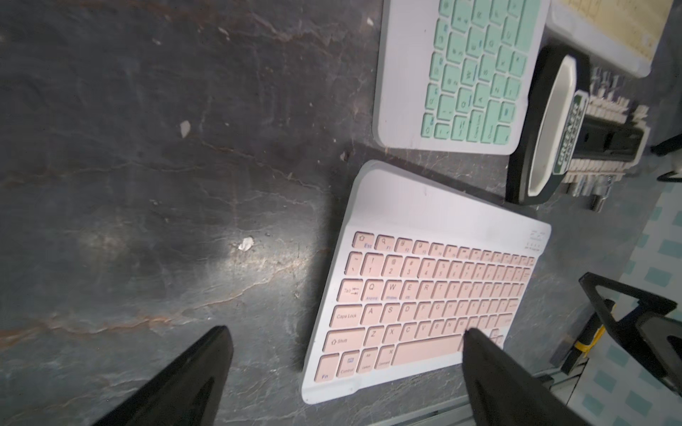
Question: Is the pink keypad seen at x=425, y=295 out past 100 millimeters from the camera?
Answer: yep

Question: How far from the camera would you say the surface at x=274, y=229 is? Answer in millimetres.
Answer: 133

Question: Which is closest to the camera between the surface at x=467, y=102 and the surface at x=191, y=406?
Answer: surface at x=191, y=406

Question: Based on this photo, what's the distance between the pink keypad seen at x=425, y=295 and the surface at x=274, y=229? Answer in millimetres.
Answer: 136

